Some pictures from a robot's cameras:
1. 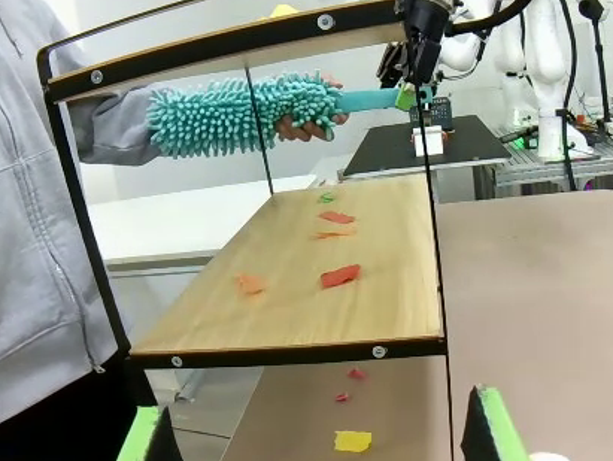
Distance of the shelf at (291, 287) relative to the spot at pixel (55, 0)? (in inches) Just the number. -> 72.8
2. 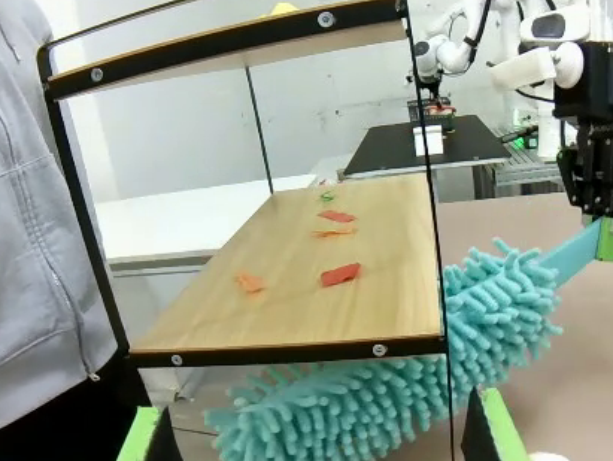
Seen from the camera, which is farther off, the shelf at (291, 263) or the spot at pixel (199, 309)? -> shelf at (291, 263)
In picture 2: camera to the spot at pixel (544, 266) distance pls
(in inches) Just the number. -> 15.7
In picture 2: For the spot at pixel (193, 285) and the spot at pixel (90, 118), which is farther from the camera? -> spot at pixel (90, 118)
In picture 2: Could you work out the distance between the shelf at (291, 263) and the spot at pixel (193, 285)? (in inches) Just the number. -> 3.2
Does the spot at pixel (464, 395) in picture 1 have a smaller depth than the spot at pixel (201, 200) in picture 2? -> yes
